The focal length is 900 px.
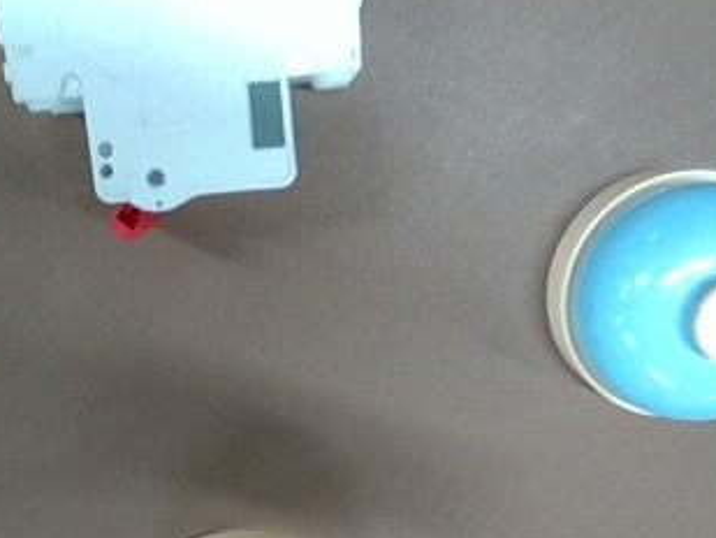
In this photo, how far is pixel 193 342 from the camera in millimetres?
237

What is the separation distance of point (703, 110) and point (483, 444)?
102 millimetres

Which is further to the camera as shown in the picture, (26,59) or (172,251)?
(172,251)

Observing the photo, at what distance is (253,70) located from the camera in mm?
195

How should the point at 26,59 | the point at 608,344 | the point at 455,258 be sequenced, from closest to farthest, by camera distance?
the point at 26,59
the point at 608,344
the point at 455,258

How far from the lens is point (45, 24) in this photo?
0.191 metres

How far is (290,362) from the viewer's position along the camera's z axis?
0.785 ft

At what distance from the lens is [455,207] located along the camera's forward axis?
23.6 centimetres

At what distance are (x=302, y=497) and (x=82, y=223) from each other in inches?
3.74

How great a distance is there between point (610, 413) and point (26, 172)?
16.7 cm

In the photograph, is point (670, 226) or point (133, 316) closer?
point (670, 226)

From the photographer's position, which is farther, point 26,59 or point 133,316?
point 133,316

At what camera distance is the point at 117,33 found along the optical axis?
19.2 cm

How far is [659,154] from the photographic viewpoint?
236 millimetres

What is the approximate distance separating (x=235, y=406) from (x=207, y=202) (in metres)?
0.055

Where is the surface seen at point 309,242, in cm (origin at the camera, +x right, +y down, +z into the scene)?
(-1.3, -0.6, 23.5)

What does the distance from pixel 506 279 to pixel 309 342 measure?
5.4 cm

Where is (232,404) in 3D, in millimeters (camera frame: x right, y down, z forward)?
(-34, 37, 241)

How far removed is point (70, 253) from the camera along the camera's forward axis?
0.232m

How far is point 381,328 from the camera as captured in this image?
23.9 centimetres

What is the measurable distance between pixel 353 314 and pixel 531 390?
0.053 metres

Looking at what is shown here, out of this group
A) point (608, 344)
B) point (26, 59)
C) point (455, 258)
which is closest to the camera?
point (26, 59)

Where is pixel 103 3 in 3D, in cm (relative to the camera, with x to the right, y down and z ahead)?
(-5.4, -5.5, 19.1)
